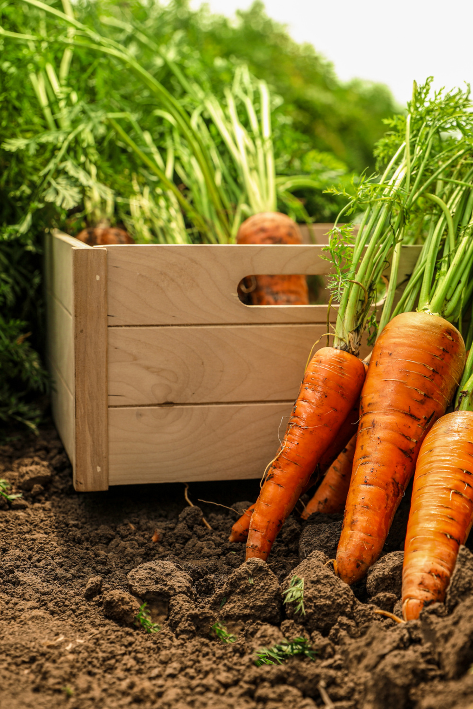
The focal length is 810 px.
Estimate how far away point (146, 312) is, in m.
0.617
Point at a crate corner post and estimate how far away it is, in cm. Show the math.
Location: (91, 368)
Endpoints: (89, 249), (91, 489)
Apparent span = sqrt((91 - 89)^2 + (489 - 249)^2) = 240 px
Real span ≈ 18.1 cm
Distance = focal length * real span / apparent span = 810 * 18.1 / 240 = 61.1 cm
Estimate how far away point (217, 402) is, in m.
0.641
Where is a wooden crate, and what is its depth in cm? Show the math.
Location: (175, 358)
Endpoints: (56, 387), (410, 271)
Apparent span = sqrt((410 - 56)^2 + (387 - 271)^2) = 373 px
Real span ≈ 29.1 cm
Distance = focal length * real span / apparent span = 810 * 29.1 / 373 = 63.2 cm
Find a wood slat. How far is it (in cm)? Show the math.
Location: (209, 282)
Endpoints: (109, 289), (409, 272)
Apparent span = sqrt((409 - 109)^2 + (289 - 272)^2) = 300 px
Real span ≈ 23.0 cm
Distance = focal length * real span / apparent span = 810 * 23.0 / 300 = 62.1 cm
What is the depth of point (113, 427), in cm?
62.4
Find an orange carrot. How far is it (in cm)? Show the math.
Location: (396, 428)
Endpoints: (346, 581), (430, 313)
Apparent span = sqrt((430 - 346)^2 + (581 - 313)^2) = 281 px
Real span ≈ 19.5 cm
Distance = focal length * real span / apparent span = 810 * 19.5 / 281 = 56.2 cm
